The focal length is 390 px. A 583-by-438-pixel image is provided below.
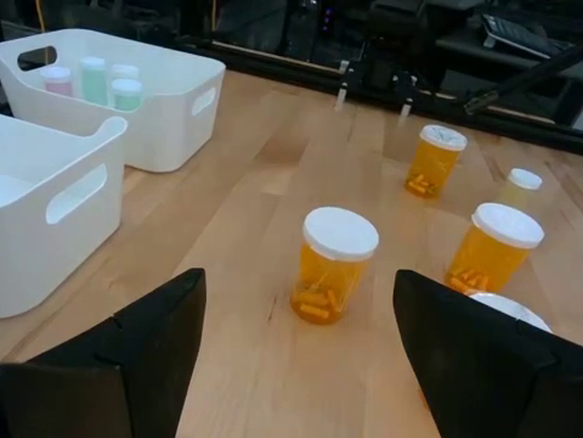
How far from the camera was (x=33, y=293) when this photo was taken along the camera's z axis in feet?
0.717

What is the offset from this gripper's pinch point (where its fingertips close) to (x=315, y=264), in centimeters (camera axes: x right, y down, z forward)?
(1.2, 0.8, 13.3)

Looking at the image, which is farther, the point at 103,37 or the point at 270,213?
the point at 103,37

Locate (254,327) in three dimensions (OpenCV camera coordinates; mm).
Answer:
(-24, 70, 253)

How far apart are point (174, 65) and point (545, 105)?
0.814 metres

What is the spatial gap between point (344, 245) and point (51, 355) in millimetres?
187

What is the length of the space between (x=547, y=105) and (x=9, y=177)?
99.0cm

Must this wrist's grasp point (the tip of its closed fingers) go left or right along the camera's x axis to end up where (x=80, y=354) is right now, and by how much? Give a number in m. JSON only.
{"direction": "left", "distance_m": 0.036}

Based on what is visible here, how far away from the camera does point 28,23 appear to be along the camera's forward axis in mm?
2796

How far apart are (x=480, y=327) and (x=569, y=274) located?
14.93 inches

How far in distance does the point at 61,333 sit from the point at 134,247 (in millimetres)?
86

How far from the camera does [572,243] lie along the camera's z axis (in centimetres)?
42.5

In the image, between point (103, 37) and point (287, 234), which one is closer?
point (287, 234)

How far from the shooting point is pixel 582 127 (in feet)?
2.456

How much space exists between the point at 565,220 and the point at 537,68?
33.4 cm

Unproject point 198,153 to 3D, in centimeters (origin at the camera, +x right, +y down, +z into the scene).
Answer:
(-10.3, -7.2, 43.0)

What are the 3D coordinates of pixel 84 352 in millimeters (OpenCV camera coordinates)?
(-33, 21, 60)

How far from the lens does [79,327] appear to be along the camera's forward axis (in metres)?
0.225

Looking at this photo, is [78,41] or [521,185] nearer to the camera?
[521,185]

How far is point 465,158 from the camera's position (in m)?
0.570

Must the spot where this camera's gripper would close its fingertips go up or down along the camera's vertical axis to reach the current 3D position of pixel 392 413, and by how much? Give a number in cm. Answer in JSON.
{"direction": "down", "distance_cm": 9.0}

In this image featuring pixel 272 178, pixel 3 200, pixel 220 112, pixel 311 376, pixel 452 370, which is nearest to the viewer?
pixel 452 370

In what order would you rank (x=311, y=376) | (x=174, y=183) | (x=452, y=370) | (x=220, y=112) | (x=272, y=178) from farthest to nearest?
(x=220, y=112), (x=272, y=178), (x=174, y=183), (x=311, y=376), (x=452, y=370)

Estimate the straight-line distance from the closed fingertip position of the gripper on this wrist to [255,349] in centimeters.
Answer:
14.6

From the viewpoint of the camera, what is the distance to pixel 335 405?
0.222m

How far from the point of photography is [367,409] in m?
0.224

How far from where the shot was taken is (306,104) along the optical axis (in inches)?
25.10
